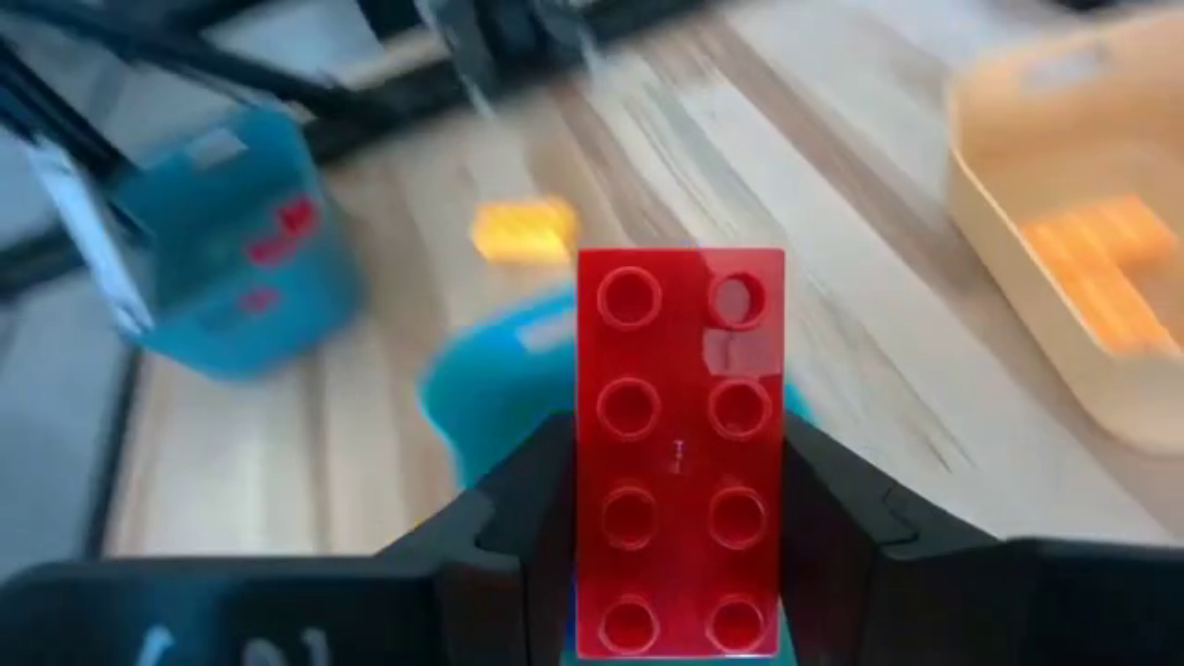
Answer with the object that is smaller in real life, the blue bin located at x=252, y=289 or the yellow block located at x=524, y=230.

yellow block

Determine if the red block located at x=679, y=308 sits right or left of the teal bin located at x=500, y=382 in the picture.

right

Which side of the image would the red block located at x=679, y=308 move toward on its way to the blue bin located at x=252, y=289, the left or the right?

left

